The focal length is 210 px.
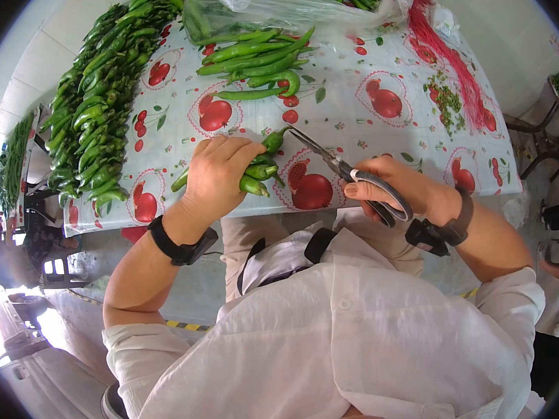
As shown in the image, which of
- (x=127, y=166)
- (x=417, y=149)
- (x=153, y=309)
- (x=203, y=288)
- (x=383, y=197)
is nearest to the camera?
(x=383, y=197)

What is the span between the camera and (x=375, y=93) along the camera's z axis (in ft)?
1.00

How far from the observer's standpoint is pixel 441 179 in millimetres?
291

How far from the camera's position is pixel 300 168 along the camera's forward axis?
1.033 feet

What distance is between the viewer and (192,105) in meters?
0.34

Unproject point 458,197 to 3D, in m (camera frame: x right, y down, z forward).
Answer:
(0.204, -0.013, 0.180)

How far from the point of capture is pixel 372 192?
21.3 centimetres

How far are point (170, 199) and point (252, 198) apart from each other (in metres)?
0.15

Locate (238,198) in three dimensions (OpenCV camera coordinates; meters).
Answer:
(-0.053, -0.014, 0.271)

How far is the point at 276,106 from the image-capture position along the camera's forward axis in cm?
32.3

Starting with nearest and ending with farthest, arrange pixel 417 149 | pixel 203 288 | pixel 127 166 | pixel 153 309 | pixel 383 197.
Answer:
1. pixel 383 197
2. pixel 153 309
3. pixel 417 149
4. pixel 127 166
5. pixel 203 288

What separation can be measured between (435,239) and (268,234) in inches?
15.34

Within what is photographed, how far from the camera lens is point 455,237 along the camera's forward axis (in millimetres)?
191

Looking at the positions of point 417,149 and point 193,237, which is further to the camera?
point 417,149

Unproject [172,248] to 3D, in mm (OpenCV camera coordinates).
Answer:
(-139, 50, 249)

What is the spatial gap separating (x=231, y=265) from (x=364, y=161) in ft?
1.26

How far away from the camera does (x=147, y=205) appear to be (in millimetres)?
339

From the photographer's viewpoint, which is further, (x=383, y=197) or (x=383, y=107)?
(x=383, y=107)

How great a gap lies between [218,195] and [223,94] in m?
0.19

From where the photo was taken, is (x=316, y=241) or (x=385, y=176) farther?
(x=316, y=241)

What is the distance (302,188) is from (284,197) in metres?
0.03

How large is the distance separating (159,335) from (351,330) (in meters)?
0.23

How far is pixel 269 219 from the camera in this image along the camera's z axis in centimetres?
61.2
